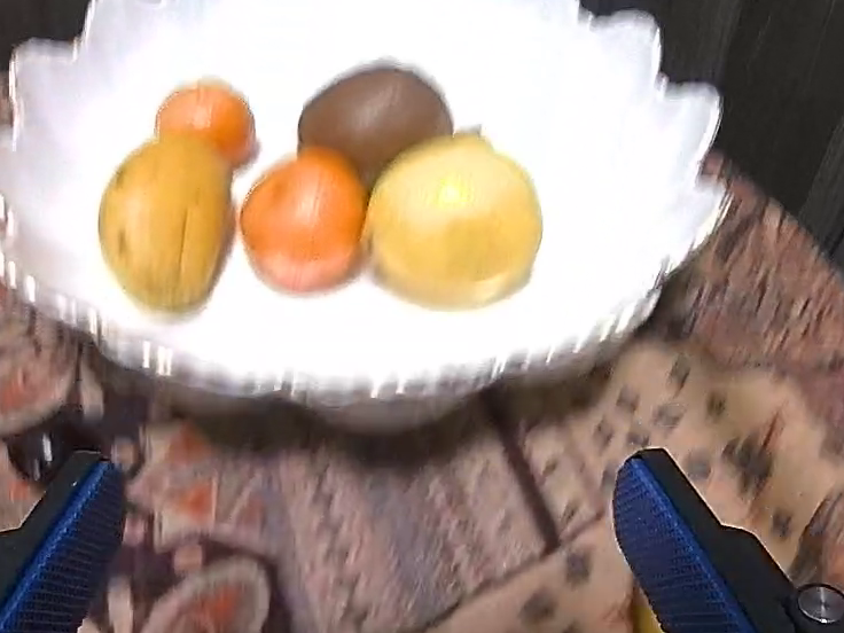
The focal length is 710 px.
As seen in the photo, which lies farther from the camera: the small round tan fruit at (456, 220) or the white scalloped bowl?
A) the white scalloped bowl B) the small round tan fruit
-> A) the white scalloped bowl
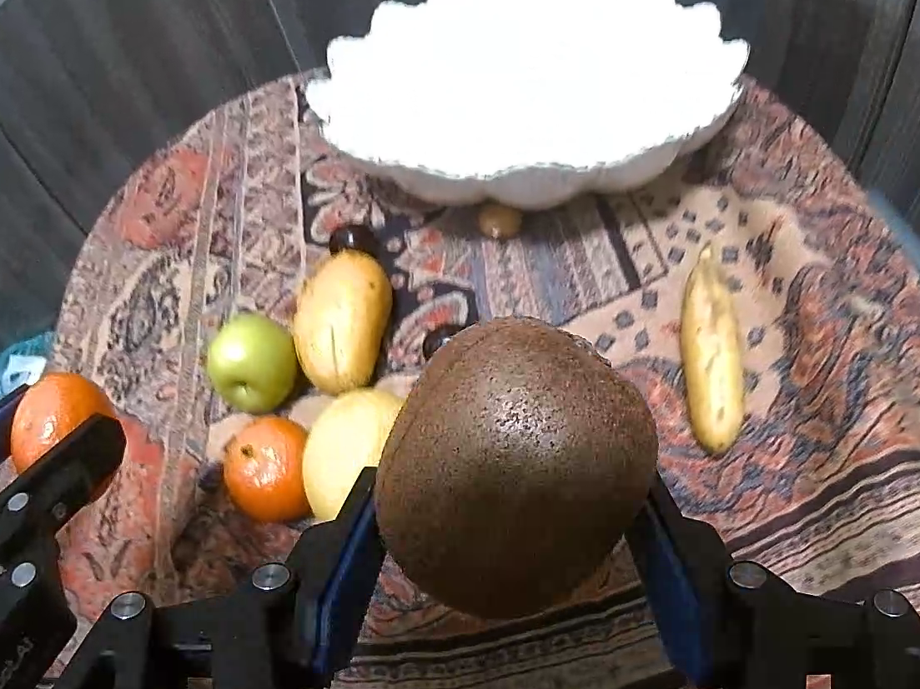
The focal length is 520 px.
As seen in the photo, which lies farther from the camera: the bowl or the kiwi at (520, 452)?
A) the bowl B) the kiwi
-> A) the bowl
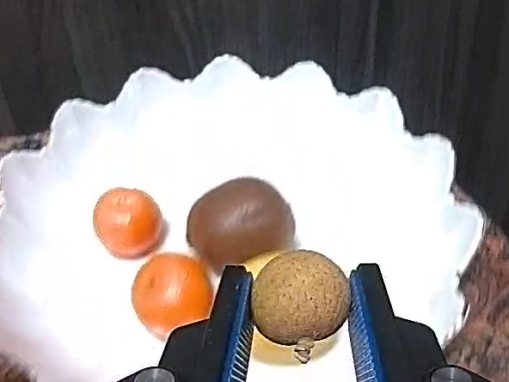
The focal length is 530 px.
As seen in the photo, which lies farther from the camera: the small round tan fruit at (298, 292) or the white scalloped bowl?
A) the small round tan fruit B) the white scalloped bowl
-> B) the white scalloped bowl
